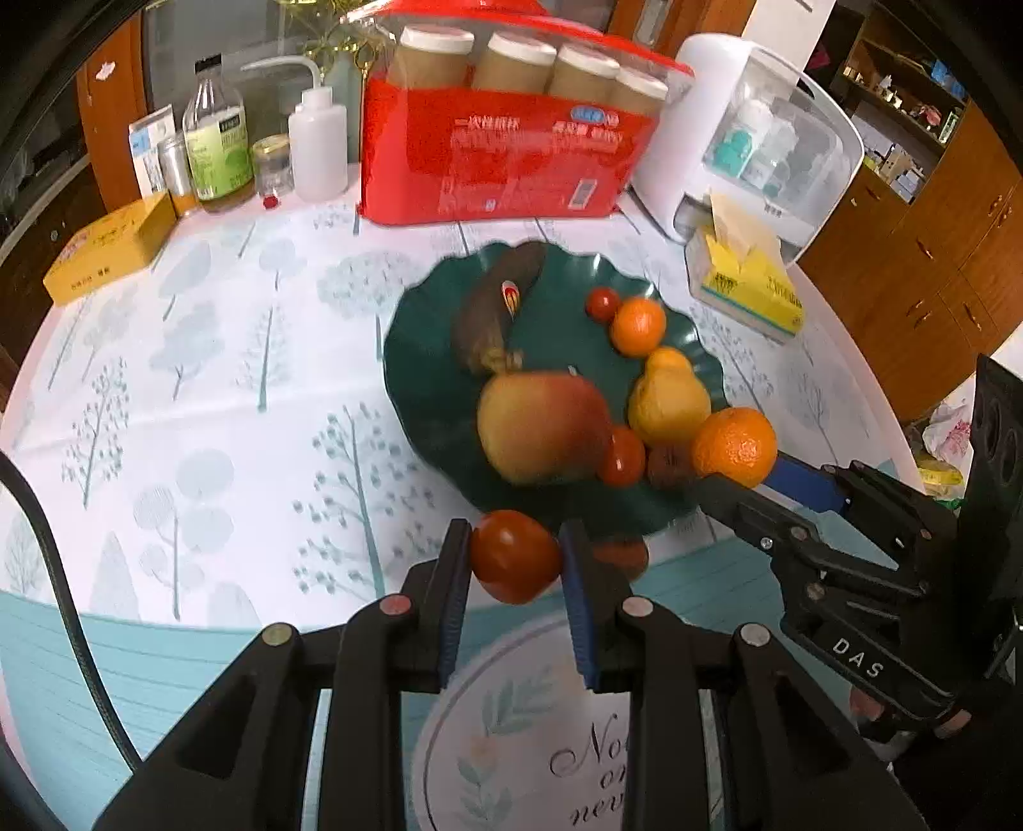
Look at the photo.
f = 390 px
When the red tomato at x=515, y=555 is pulled away from the yellow tissue pack at x=749, y=288, which side of the red tomato at x=515, y=555 goes last, left or right? Right
In an upside-down mirrored copy of this picture, flipped only top to bottom, which half holds the yellow tissue pack at x=749, y=288: right or left? Right
With y measured downward from the top of the image, whose center has the lower y number, the red tomato at x=515, y=555 or the dark banana at x=496, y=314? The dark banana
If the camera turned away from the white appliance at x=749, y=141 by mistake, from which edge of the view would the white appliance at x=749, y=141 leave, right or left? Right
If the yellow citrus fruit at x=669, y=403 is dragged toward the red tomato at x=515, y=555, which side of the yellow citrus fruit at x=669, y=403 trails, right or left? Right
